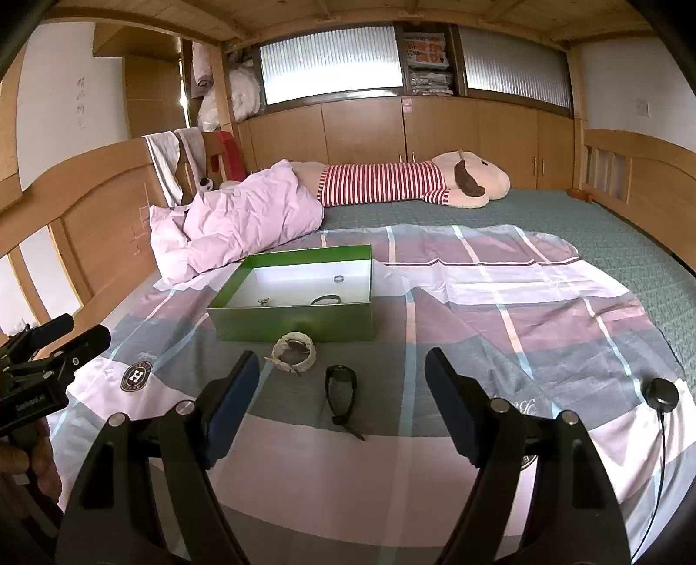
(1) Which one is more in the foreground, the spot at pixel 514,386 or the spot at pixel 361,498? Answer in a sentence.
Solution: Between the spot at pixel 514,386 and the spot at pixel 361,498, the one that comes first in depth is the spot at pixel 361,498.
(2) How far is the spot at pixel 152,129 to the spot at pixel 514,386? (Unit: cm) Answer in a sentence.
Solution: As the crow flies, the spot at pixel 152,129 to the spot at pixel 514,386 is 278.8 centimetres.
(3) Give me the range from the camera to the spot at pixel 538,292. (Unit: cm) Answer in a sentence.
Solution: Seen from the camera, the spot at pixel 538,292 lies at a depth of 43.1 centimetres.
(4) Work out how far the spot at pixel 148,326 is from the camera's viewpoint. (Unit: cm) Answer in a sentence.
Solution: Relative to the camera, the spot at pixel 148,326 sits at a depth of 49.3 centimetres.
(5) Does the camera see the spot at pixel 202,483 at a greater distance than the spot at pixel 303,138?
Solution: No
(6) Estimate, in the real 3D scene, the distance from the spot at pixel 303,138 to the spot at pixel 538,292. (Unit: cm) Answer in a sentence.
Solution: The estimated distance from the spot at pixel 538,292 to the spot at pixel 303,138 is 118.7 centimetres.
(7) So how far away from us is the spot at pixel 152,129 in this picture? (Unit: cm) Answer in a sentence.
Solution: The range from the camera to the spot at pixel 152,129 is 162.9 centimetres.
